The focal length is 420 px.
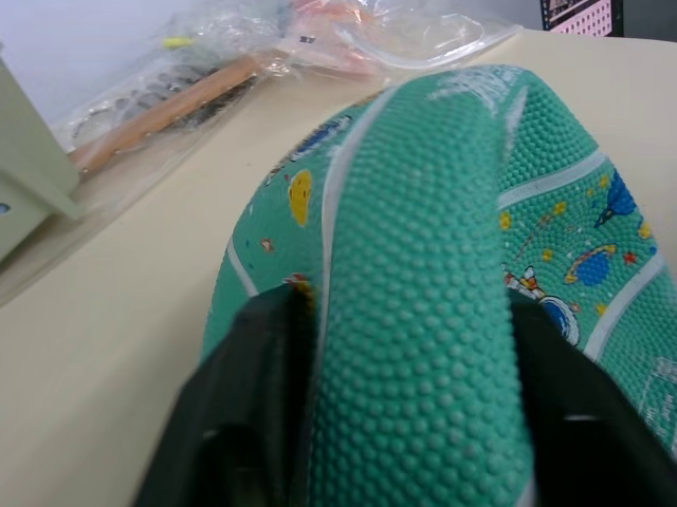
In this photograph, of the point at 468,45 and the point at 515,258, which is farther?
the point at 468,45

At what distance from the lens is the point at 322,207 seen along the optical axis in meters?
0.082

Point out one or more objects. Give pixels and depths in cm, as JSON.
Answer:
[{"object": "ball", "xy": [423, 318], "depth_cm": 6.1}]

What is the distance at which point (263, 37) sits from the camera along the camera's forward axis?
46.7 cm

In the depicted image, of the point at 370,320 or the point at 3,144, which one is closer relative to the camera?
the point at 370,320

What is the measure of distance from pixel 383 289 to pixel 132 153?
0.392 meters

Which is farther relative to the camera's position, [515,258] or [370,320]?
[515,258]

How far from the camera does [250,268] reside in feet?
0.390

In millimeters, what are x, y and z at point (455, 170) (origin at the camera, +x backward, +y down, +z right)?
(-72, -14, 20)

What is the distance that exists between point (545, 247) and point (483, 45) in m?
0.437

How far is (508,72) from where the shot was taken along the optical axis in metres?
0.096

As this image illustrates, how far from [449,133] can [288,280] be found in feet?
0.153

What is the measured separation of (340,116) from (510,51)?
1.517 ft

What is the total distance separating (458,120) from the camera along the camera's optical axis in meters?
0.079

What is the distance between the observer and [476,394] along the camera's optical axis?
57 millimetres

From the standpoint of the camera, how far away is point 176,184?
1.164 feet

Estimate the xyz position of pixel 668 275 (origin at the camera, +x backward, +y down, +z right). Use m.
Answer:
(-0.128, 0.007, 0.103)

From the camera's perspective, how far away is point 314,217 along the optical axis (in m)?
0.085
